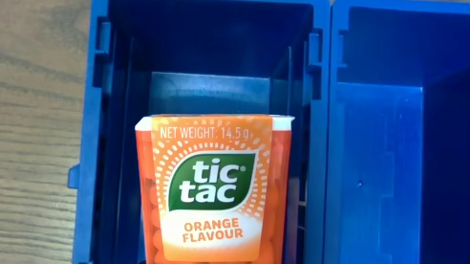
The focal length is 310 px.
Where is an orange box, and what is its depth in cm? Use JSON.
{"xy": [212, 157], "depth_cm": 7.6}
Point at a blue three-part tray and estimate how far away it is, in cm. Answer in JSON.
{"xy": [391, 72], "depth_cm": 18.7}
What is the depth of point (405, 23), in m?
0.14
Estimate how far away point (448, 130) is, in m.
0.18
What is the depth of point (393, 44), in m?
0.15
